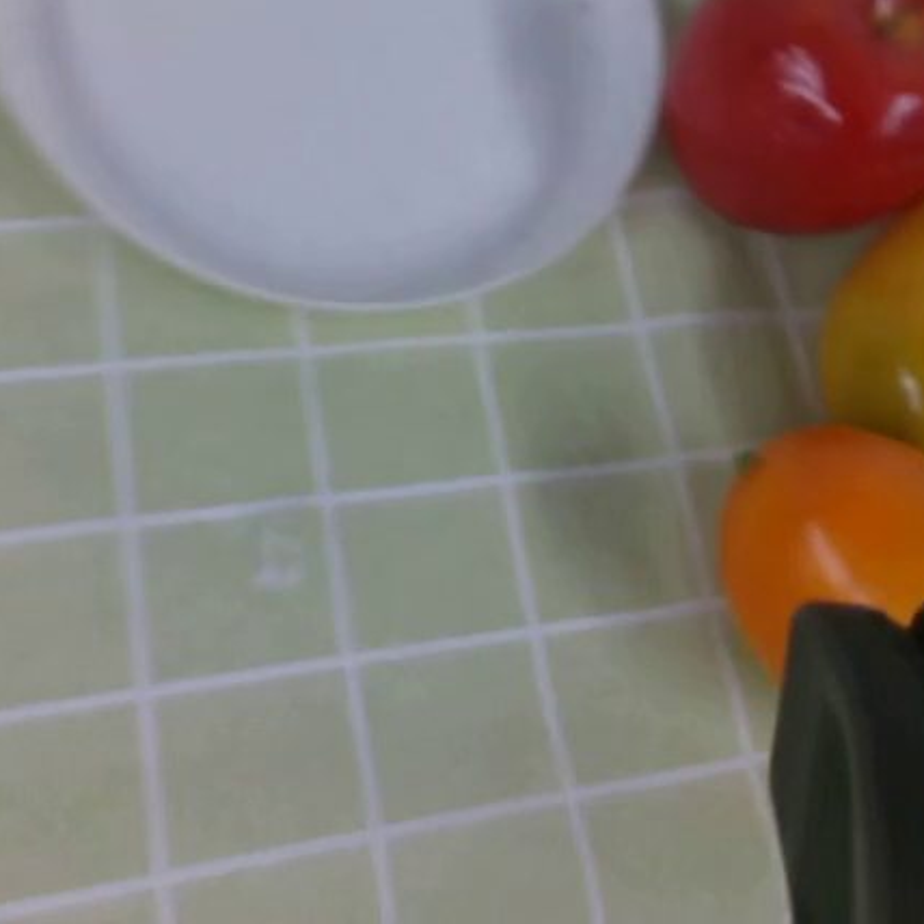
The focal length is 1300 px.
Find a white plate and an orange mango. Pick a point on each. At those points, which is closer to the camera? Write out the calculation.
White plate: pixel (320, 83), depth ≈ 35.9 cm
Orange mango: pixel (868, 538), depth ≈ 28.7 cm
Depths: 28.7 < 35.9
Closer: orange mango
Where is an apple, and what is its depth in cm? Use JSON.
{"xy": [825, 76], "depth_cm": 31.7}
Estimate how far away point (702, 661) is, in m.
0.327
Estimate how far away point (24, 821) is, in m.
0.280
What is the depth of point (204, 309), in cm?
32.9
